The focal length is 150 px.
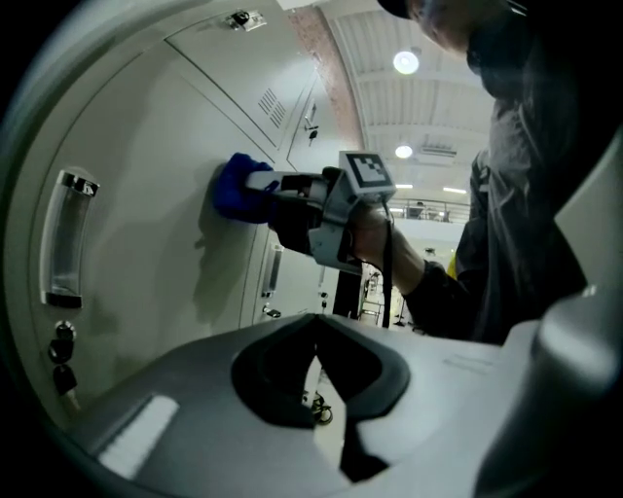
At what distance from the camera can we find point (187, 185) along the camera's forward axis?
0.399 ft

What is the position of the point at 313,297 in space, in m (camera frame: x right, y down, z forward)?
(0.002, 0.165, 0.480)

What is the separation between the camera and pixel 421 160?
329.5 cm

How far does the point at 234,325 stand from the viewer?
202mm

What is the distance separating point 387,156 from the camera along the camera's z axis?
3.622 m

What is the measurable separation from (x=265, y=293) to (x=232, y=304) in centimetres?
7.3

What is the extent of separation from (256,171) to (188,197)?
8.4 cm

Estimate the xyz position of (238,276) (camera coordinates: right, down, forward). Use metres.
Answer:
(-0.113, 0.043, 0.205)

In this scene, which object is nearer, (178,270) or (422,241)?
(178,270)

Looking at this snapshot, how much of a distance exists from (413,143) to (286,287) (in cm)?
496.1

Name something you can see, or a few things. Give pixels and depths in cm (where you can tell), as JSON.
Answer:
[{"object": "door", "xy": [147, 195]}, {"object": "locks", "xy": [63, 342]}, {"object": "cloth", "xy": [233, 187], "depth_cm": 15.8}]

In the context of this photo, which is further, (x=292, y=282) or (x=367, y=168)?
(x=292, y=282)

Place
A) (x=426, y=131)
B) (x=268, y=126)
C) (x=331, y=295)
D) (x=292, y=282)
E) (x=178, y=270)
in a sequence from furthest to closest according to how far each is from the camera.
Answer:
1. (x=426, y=131)
2. (x=331, y=295)
3. (x=292, y=282)
4. (x=268, y=126)
5. (x=178, y=270)

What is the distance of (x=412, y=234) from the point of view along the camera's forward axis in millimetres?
3324

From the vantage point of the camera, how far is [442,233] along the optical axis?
10.069 ft

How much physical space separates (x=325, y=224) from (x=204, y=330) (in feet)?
0.692

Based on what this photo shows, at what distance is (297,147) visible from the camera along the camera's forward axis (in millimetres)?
284

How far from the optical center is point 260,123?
0.624 ft
